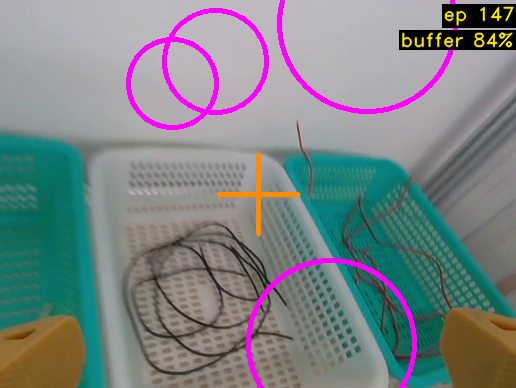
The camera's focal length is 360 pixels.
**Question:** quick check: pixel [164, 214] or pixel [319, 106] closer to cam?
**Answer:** Pixel [164, 214], it seems.

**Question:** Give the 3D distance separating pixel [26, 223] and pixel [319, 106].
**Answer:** Around 0.465 metres, point to point.

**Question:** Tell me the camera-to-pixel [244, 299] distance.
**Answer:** Its depth is about 0.472 metres.

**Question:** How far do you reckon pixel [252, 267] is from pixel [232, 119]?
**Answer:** It's about 0.233 metres.

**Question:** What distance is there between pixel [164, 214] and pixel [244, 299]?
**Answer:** That's roughly 0.164 metres.

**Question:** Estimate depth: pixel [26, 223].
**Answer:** Roughly 0.439 metres from the viewpoint.

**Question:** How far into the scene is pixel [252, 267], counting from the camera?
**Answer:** 0.514 metres, roughly.

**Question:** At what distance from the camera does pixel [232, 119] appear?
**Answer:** It's roughly 0.580 metres from the lens.

